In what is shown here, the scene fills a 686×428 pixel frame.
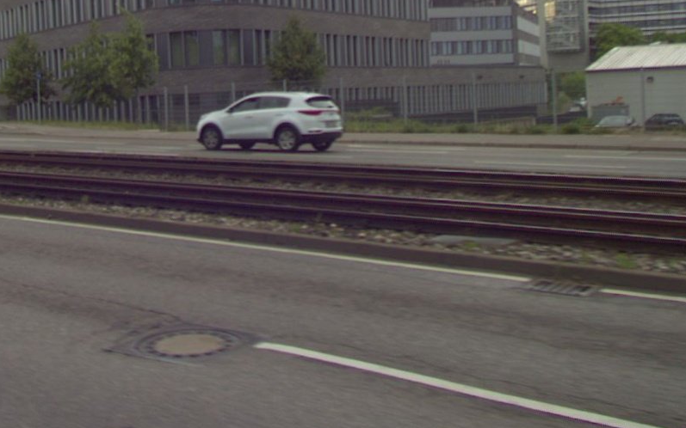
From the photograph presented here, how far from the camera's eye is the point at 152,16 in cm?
4921

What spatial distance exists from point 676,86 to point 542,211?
2842 inches

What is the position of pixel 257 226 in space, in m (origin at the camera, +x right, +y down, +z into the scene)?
(-0.96, 0.14, 9.65)

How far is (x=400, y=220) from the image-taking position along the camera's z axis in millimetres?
9961

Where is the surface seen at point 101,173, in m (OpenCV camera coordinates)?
(-4.90, -0.76, 17.10)

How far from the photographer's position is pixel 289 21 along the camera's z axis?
53.7m

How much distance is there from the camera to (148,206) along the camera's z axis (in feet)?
39.0

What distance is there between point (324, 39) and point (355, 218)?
48448 millimetres

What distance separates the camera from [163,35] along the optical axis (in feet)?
162

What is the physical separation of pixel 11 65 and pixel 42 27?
5999mm

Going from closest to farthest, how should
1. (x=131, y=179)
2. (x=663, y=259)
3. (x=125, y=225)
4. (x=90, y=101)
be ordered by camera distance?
1. (x=663, y=259)
2. (x=125, y=225)
3. (x=131, y=179)
4. (x=90, y=101)

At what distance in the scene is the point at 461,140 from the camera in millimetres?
27089

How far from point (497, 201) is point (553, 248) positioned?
2792mm

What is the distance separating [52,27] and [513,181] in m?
51.1

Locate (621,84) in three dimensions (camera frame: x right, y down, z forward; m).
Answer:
(23.36, -11.09, 78.91)

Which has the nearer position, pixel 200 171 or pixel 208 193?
pixel 208 193

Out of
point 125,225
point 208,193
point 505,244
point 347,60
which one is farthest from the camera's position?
point 347,60

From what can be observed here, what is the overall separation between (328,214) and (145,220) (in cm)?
218

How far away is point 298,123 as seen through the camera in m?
23.1

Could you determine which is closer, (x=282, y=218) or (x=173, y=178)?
(x=282, y=218)

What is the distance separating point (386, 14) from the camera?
65.0 m

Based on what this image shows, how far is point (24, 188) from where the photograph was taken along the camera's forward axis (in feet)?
43.9

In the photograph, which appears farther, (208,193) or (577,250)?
(208,193)
